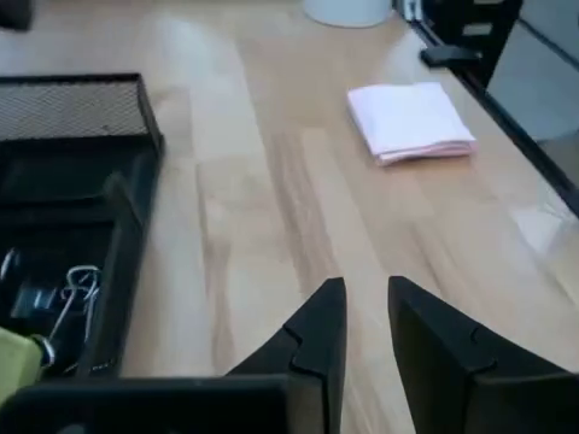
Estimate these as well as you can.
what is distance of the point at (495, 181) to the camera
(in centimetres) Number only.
25.2
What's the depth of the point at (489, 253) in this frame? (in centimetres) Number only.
21.5
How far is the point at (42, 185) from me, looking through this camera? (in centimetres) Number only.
25.4
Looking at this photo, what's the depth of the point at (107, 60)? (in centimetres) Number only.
35.4
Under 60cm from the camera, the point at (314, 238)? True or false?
true
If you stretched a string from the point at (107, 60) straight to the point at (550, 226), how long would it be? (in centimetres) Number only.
37.0
